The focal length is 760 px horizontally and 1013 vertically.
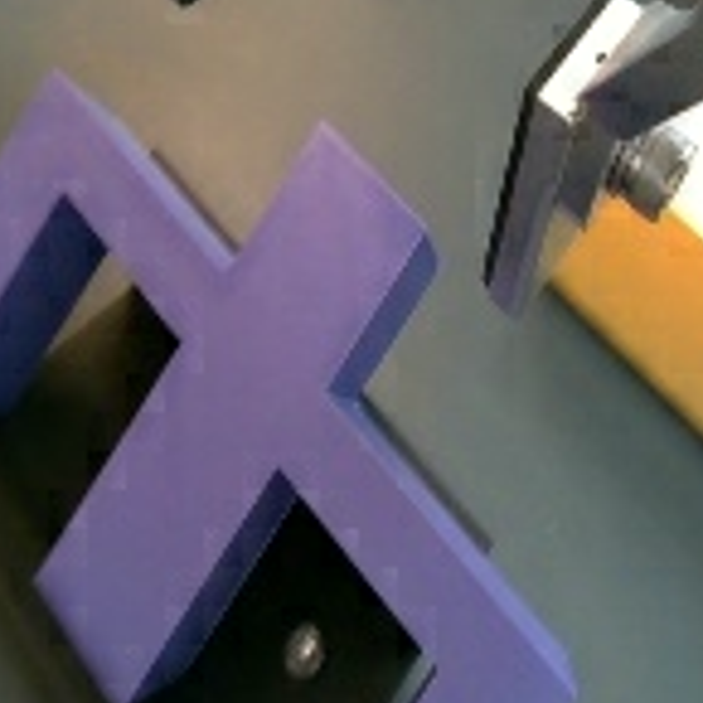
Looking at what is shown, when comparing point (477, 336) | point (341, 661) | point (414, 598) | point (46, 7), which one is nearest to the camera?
point (414, 598)

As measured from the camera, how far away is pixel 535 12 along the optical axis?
37.6 cm

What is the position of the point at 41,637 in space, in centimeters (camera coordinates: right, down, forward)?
(-6.4, 4.4, 15.7)

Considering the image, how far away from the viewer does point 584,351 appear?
282 mm

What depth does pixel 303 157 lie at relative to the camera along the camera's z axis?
0.532ft

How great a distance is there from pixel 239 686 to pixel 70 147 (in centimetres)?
10.8

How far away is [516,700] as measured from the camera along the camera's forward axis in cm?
14.5

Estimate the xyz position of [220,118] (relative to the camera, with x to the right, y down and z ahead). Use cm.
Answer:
(-5.1, -6.9, 29.0)

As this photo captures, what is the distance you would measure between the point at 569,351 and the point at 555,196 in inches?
6.86

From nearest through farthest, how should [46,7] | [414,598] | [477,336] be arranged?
[414,598] → [477,336] → [46,7]

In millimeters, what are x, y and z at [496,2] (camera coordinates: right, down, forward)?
(73, -131, 372)

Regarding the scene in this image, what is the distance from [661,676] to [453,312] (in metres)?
0.107

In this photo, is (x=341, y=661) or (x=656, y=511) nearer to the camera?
(x=341, y=661)

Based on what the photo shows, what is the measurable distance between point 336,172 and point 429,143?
0.161 meters

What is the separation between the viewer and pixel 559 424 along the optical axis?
265mm

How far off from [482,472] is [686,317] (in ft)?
0.263

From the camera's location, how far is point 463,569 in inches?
5.85

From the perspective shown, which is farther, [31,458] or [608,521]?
[608,521]

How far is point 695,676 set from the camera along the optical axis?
0.236 m

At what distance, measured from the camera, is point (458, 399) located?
0.259 metres

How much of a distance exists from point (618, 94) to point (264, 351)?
0.085 metres

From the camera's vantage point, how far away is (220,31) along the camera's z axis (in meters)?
0.312

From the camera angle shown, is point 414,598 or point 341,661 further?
point 341,661
